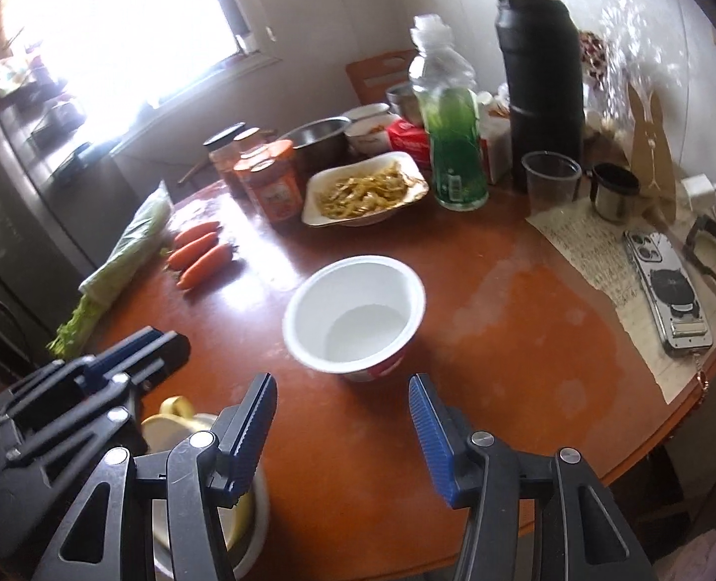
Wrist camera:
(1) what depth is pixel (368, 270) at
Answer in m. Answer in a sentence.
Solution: In this image, the depth of pixel (368, 270) is roughly 0.259 metres.
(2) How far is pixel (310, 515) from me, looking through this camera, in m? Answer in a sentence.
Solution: The z-distance from the camera to pixel (310, 515) is 0.176 metres.
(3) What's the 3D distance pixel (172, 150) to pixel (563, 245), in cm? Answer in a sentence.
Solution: As the crow flies, pixel (172, 150) to pixel (563, 245) is 152.5 centimetres.
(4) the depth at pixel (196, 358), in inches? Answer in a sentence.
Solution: In this image, the depth of pixel (196, 358) is roughly 12.3 inches.
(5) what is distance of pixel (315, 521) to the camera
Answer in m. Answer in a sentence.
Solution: The camera is separated from pixel (315, 521) by 0.172 metres.
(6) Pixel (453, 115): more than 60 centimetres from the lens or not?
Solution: No.
